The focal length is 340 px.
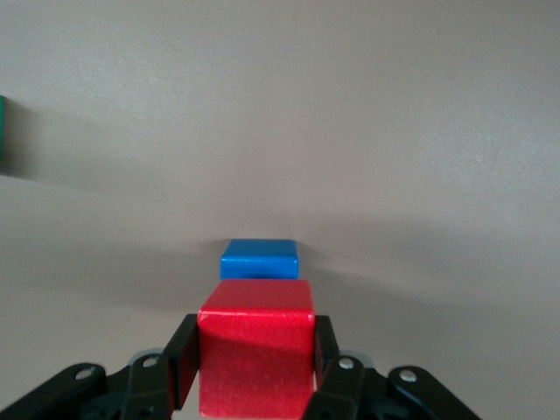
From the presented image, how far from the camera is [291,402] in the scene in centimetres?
14.2

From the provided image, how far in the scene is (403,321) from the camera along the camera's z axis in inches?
10.61

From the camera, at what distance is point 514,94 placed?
0.796 feet

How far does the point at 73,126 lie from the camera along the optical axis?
0.25m

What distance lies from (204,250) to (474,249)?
0.685 feet

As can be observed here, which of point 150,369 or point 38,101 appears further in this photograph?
point 38,101

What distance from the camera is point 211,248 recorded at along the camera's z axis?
0.26 metres

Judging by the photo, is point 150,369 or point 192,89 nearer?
point 150,369

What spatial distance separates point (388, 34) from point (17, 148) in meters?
0.28

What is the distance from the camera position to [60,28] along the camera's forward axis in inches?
9.26

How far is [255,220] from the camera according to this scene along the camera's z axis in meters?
0.26

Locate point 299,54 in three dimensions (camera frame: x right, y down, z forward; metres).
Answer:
(0.012, -0.111, 0.238)

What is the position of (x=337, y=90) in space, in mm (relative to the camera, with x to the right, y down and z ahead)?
(39, -87, 242)

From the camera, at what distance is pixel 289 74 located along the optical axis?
0.788ft

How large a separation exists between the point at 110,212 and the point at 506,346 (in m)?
0.33

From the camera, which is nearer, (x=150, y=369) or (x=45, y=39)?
(x=150, y=369)

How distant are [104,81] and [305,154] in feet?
0.50

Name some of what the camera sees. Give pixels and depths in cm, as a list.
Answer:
- red block (255, 353): 14.1 cm
